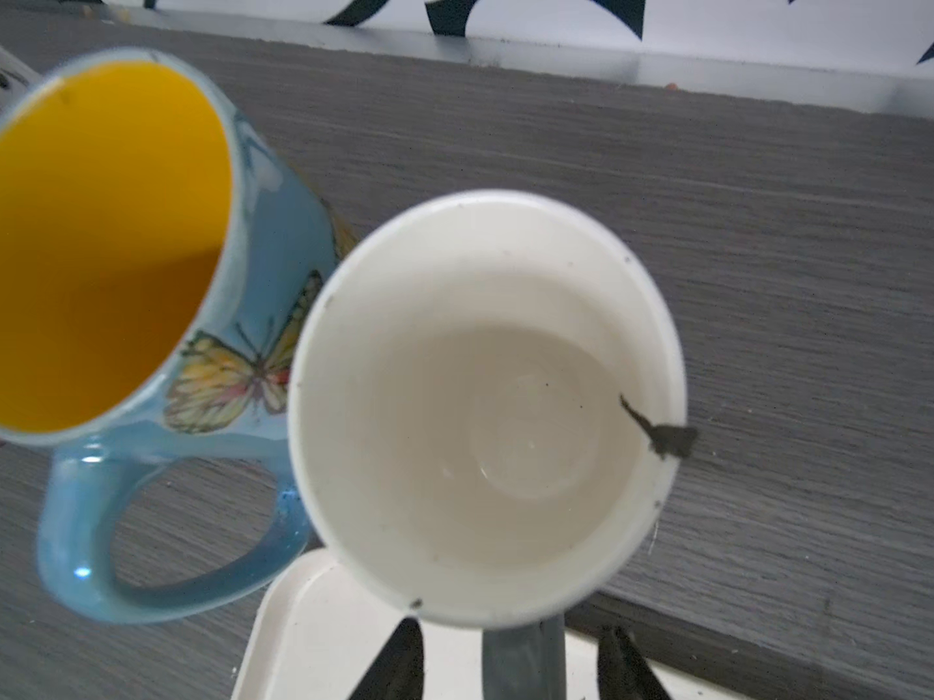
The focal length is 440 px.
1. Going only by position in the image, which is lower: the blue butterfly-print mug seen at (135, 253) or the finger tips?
The finger tips
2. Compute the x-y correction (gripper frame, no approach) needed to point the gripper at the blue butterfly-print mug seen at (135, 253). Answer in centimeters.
10.6 cm left, then 6.6 cm up
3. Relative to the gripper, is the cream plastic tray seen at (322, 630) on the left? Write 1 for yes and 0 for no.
1
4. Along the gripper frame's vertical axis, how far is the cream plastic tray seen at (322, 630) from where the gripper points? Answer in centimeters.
7.6 cm down
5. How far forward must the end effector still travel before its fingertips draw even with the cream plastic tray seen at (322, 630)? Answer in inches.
Approx. 2.3 in
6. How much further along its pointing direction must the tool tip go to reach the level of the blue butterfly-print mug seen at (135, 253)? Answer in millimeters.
Approx. 61 mm
